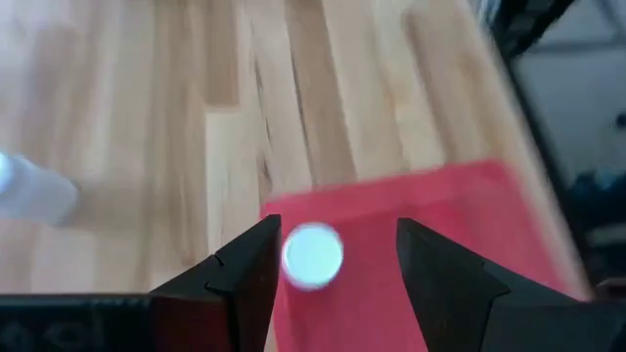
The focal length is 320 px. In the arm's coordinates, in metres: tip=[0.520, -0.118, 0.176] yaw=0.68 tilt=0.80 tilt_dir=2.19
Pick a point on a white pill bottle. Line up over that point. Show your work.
White pill bottle: at (313, 255)
Where the gripper would land: (323, 275)
Gap right in the picture ≈ -0.005 m
Gap up in the picture ≈ 0.011 m
Picture right, in the arm's axes = (cos(yaw), sin(yaw)) = (cos(0.68), sin(0.68)) = (0.778, 0.629)
Picture up, in the arm's axes = (-sin(yaw), cos(yaw)) = (-0.629, 0.778)
Move = gap right × picture right + gap up × picture up = -0.005 × (0.778, 0.629) + 0.011 × (-0.629, 0.778) = (-0.011, 0.005) m
Target = tip + move = (0.520, -0.118) + (-0.011, 0.005) = (0.509, -0.113) m
Distance to move = √((-0.011)² + 0.005²) = 0.012 m
Lined up already (within 0.02 m)? 0.012 < 0.02, so yes
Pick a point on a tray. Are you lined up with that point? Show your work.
Tray: at (460, 204)
Where the gripper would land: (323, 275)
Gap right in the picture ≈ 0.131 m
Gap up in the picture ≈ 0.073 m
Picture right, in the arm's axes = (cos(yaw), sin(yaw)) = (cos(0.68), sin(0.68)) = (0.778, 0.629)
Picture up, in the arm's axes = (-sin(yaw), cos(yaw)) = (-0.629, 0.778)
Move = gap right × picture right + gap up × picture up = 0.131 × (0.778, 0.629) + 0.073 × (-0.629, 0.778) = (0.056, 0.139) m
Target = tip + move = (0.520, -0.118) + (0.056, 0.139) = (0.576, 0.021) m
Distance to move = √(0.056² + 0.139²) = 0.150 m
Lined up (within 0.02 m)? 0.150 ≥ 0.02, so no
